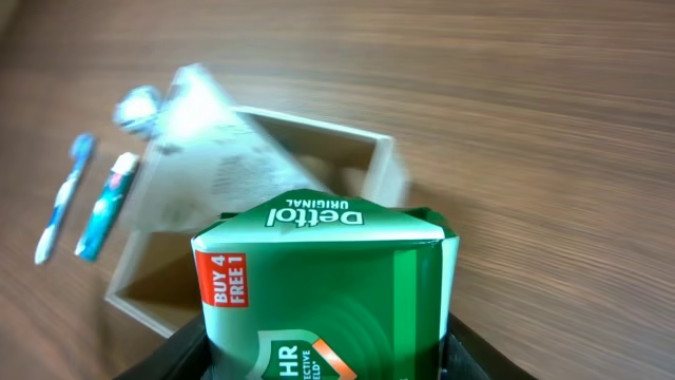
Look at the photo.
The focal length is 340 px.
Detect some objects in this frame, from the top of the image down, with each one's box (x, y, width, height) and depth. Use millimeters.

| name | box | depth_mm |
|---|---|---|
| white plastic packet | [124, 64, 204, 168] | 166 |
| crumpled silver ball | [113, 86, 49, 53] | 215 |
| white cardboard box | [105, 107, 303, 230] | 302 |
| blue white toothbrush | [35, 134, 61, 131] | 494 |

